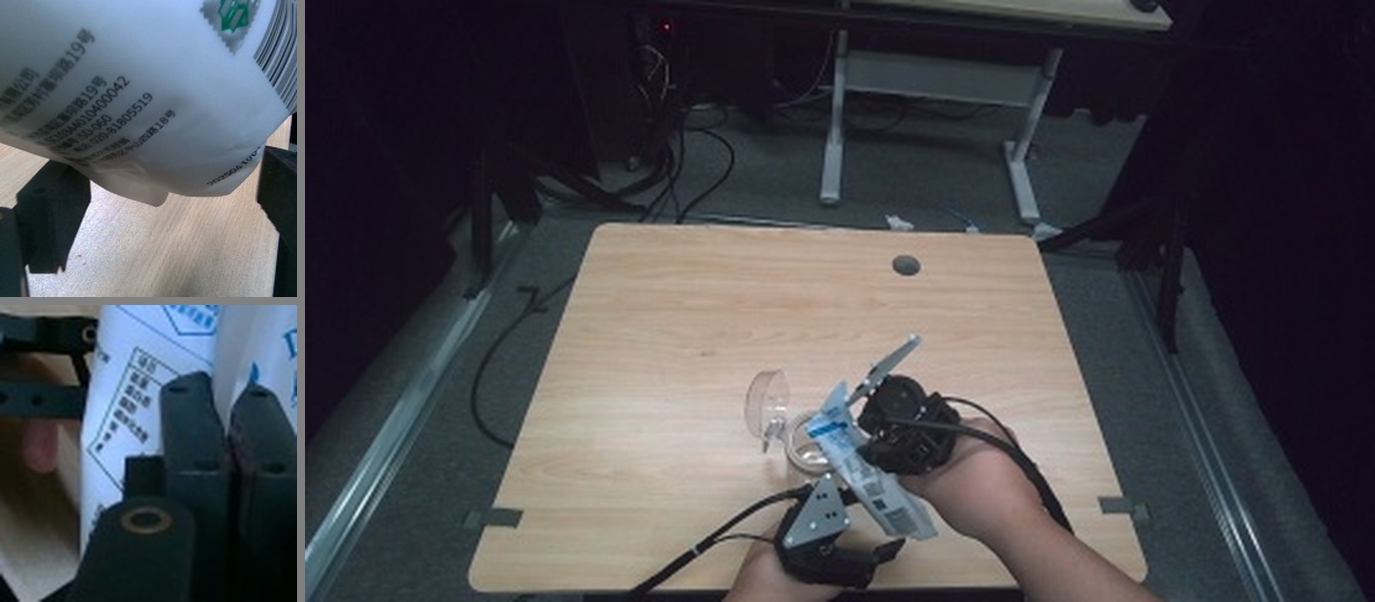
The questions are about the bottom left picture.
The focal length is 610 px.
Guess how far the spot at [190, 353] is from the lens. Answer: 5.4 inches
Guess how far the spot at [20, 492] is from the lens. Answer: 10.4 inches
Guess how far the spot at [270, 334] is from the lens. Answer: 4.9 inches
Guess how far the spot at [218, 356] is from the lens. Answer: 4.4 inches
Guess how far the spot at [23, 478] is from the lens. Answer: 10.4 inches
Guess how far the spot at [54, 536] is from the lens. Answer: 10.3 inches
